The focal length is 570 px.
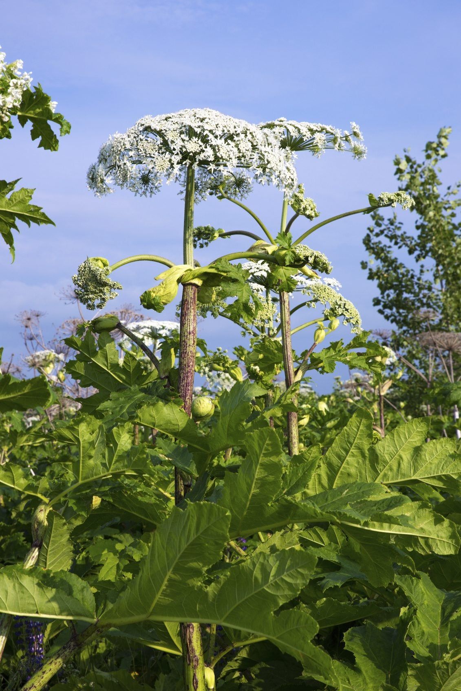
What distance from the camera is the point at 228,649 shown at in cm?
165

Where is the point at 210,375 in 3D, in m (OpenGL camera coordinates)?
(-0.23, -0.34, -6.50)

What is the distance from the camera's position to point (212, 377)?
6750mm

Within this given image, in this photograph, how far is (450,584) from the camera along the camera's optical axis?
1926mm

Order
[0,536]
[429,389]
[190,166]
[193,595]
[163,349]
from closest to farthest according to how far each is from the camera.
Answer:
1. [193,595]
2. [163,349]
3. [190,166]
4. [0,536]
5. [429,389]

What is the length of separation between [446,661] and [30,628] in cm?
252

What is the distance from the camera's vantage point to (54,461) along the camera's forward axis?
246 centimetres

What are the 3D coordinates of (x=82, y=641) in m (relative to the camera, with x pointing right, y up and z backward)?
(-0.34, -0.67, -1.31)

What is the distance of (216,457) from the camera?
8.99 feet

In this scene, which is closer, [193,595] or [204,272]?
[193,595]

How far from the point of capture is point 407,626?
5.05 feet

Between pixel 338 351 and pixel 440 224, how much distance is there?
1172 centimetres

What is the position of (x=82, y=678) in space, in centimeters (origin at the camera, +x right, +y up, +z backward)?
(-47, -107, -184)

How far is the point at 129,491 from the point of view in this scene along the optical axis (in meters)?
1.64

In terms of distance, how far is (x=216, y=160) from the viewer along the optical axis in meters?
2.59

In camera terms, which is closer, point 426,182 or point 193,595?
point 193,595

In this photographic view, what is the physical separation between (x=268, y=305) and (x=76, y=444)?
2.36 meters

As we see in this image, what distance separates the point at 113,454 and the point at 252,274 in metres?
2.59

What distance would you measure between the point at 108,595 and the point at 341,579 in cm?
62

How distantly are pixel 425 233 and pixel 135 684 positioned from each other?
1342 cm

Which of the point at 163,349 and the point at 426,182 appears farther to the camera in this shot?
the point at 426,182

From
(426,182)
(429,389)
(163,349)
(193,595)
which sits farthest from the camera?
(426,182)

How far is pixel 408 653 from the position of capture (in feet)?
5.35
